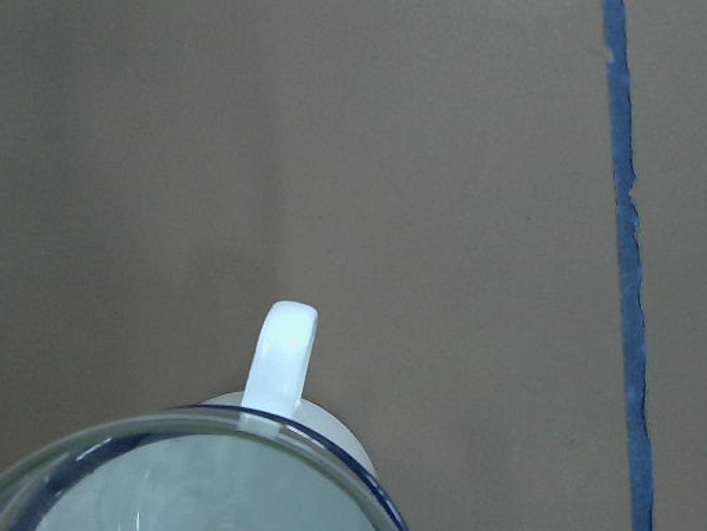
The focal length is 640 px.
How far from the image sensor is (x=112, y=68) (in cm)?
26.0

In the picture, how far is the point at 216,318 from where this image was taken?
0.253m

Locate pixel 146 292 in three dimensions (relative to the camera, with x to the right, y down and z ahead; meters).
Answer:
(-0.082, 0.011, 0.253)

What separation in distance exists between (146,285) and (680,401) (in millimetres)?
218

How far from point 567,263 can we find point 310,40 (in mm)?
138

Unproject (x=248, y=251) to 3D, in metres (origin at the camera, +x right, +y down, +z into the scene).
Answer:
(-0.042, -0.006, 0.256)

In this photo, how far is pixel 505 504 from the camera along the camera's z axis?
250mm

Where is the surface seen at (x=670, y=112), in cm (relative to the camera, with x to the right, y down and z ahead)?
(13.0, -6.3, 26.5)

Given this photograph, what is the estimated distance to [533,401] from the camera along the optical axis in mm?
254

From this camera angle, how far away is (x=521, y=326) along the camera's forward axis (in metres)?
0.256

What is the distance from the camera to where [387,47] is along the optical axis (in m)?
0.264

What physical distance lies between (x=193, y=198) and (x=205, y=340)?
0.057m

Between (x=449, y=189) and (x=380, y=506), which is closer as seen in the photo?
(x=380, y=506)

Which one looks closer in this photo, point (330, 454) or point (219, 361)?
point (330, 454)

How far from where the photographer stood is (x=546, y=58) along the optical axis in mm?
266

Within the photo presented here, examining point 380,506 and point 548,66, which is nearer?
point 380,506

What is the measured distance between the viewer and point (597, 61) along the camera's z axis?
26.6cm

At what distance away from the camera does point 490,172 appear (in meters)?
0.261

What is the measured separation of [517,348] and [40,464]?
174mm

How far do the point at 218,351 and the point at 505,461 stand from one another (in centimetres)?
12.2

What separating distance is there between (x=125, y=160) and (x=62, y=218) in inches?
1.34
